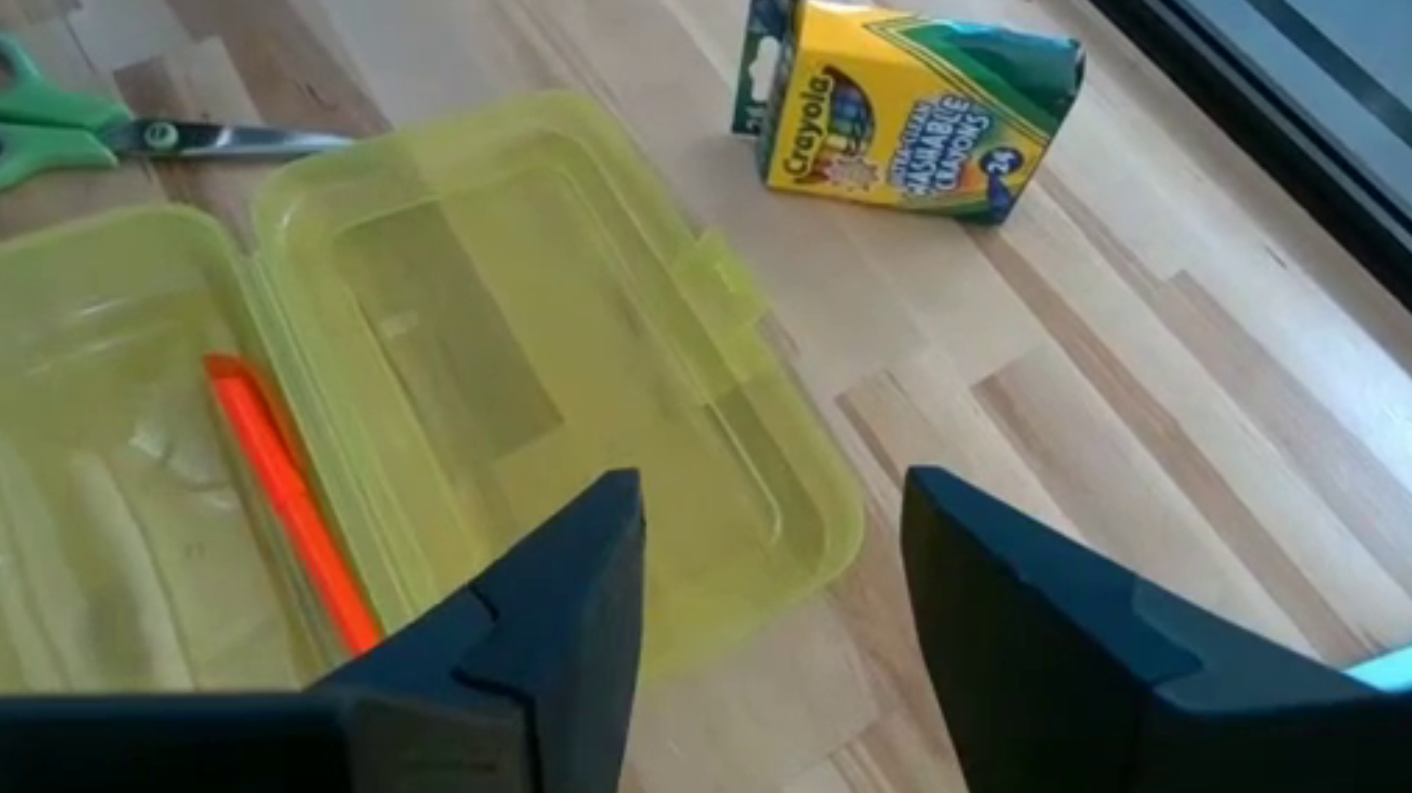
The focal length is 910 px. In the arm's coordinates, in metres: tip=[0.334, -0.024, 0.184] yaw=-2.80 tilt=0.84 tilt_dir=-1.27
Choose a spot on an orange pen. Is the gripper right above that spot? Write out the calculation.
Orange pen: at (235, 379)
Going straight down, the gripper lands at: (709, 698)
Error right in the image ≈ -0.165 m
Error up in the image ≈ 0.101 m
Image right, in the arm's axes = (cos(yaw), sin(yaw)) = (cos(-2.80), sin(-2.80)) = (-0.942, -0.335)
Image up, in the arm's axes = (-sin(yaw), cos(yaw)) = (0.335, -0.942)
Move = error right * image right + error up * image up = -0.165 * (-0.942, -0.335) + 0.101 * (0.335, -0.942) = (0.189, -0.040) m
Target = tip + move = (0.334, -0.024) + (0.189, -0.040) = (0.523, -0.064) m
Distance to move = sqrt(0.189^2 + (-0.040)^2) = 0.193 m
Lined up (within 0.02 m)? 0.193 >= 0.02, so no
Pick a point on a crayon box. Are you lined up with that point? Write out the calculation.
Crayon box: at (912, 107)
Going straight down, the gripper lands at: (709, 698)
Error right in the image ≈ 0.069 m
Error up in the image ≈ 0.191 m
Image right, in the arm's axes = (cos(yaw), sin(yaw)) = (cos(-2.80), sin(-2.80)) = (-0.942, -0.335)
Image up, in the arm's axes = (-sin(yaw), cos(yaw)) = (0.335, -0.942)
Move = error right * image right + error up * image up = 0.069 * (-0.942, -0.335) + 0.191 * (0.335, -0.942) = (-0.001, -0.203) m
Target = tip + move = (0.334, -0.024) + (-0.001, -0.203) = (0.333, -0.227) m
Distance to move = sqrt((-0.001)^2 + (-0.203)^2) = 0.203 m
Lined up (within 0.02 m)? 0.203 >= 0.02, so no
